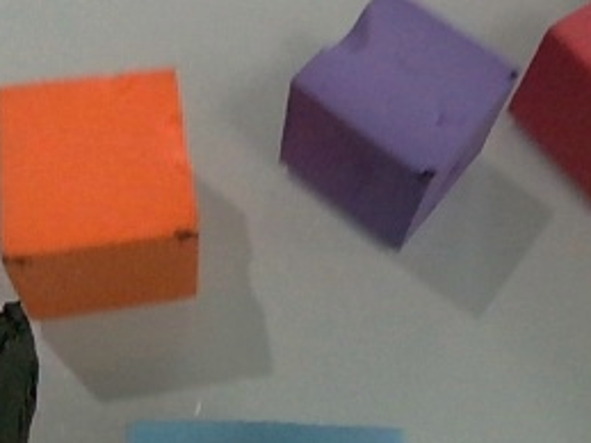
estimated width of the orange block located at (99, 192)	5.8 cm
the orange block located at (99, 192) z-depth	27.9 cm
